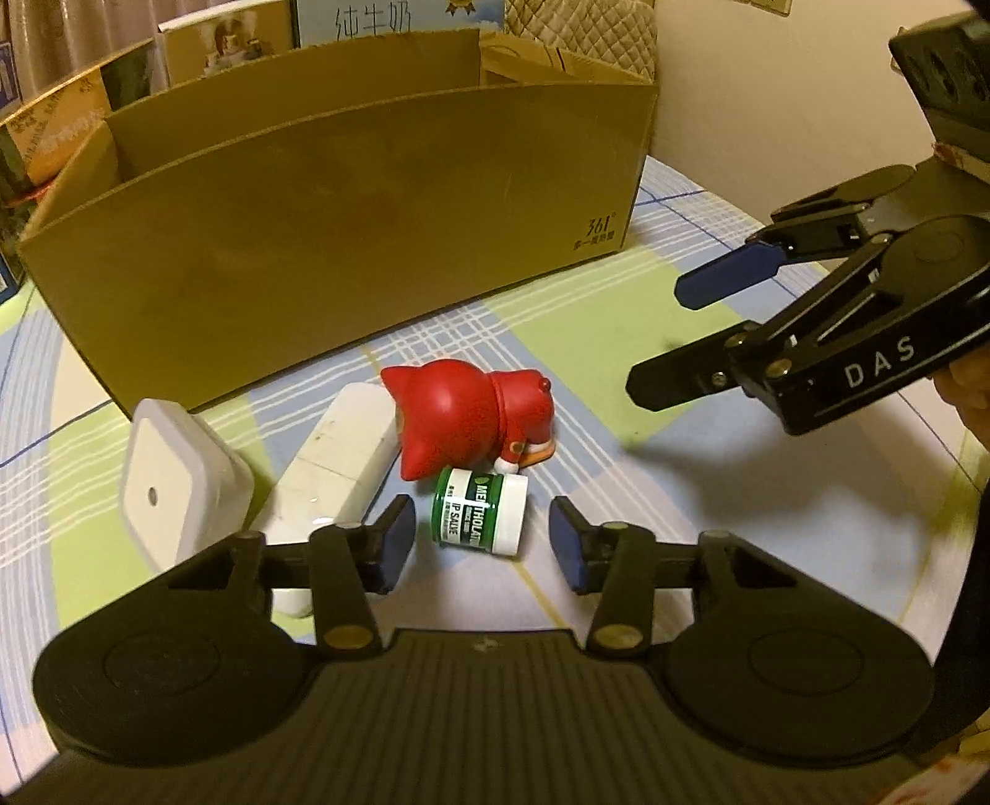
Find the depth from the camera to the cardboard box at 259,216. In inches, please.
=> 6.3in from the camera.
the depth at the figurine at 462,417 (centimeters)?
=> Maybe 17.6cm.
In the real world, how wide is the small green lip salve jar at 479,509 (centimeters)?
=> About 3.2cm across.
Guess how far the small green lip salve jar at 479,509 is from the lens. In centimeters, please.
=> Its depth is about 15.8cm.
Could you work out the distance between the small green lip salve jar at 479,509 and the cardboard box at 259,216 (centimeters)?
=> 14.2cm
